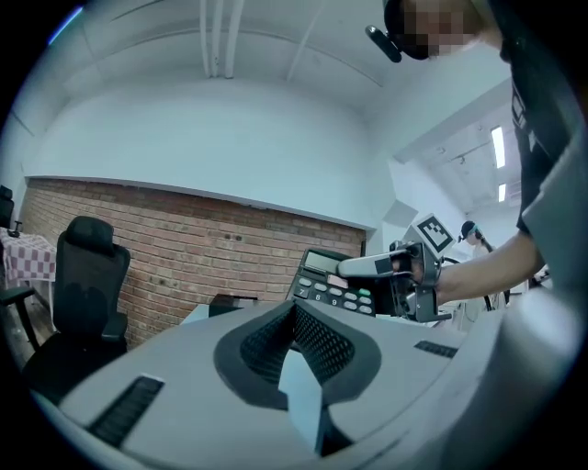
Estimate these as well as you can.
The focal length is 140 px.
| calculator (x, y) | (330, 279) |
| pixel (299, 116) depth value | 1.036 metres. |
